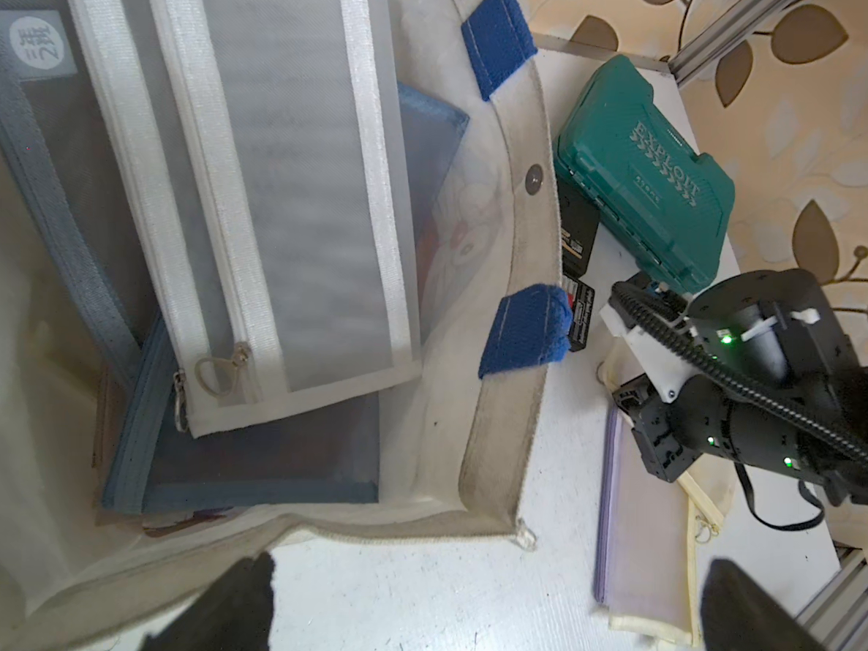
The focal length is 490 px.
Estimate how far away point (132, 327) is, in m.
0.21
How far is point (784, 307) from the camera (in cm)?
28.0
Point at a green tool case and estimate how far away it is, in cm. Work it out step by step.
Position in the image: (657, 189)
Opposite edges: (579, 99), (718, 260)
Apparent span = √((718 - 579)² + (260 - 99)²) = 213 px
Physical span ≈ 24.2 cm
Depth = focal length × physical span / apparent span = 490 × 24.2 / 213 = 55.7 cm
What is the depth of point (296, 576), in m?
0.33
